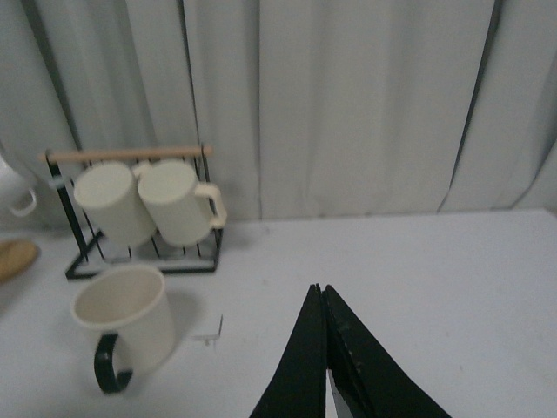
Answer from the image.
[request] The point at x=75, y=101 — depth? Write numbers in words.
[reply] fifty-two centimetres
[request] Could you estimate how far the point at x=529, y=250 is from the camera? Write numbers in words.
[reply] fifty-six centimetres
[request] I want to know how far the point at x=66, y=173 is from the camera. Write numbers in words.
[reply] fifty-three centimetres
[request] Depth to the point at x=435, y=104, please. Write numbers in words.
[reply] fifty-two centimetres
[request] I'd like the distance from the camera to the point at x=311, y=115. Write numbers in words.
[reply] fifty-three centimetres
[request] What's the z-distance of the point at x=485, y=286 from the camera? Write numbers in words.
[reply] forty-nine centimetres
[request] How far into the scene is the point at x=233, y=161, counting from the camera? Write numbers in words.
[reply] fifty-seven centimetres
